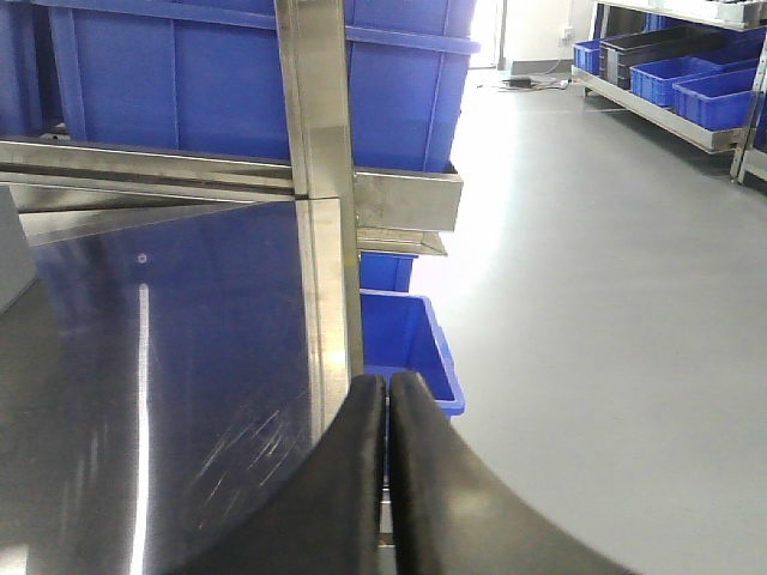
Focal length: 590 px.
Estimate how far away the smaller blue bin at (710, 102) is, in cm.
260.1
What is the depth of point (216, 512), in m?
0.285
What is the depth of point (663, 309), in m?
1.843
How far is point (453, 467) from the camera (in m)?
0.081
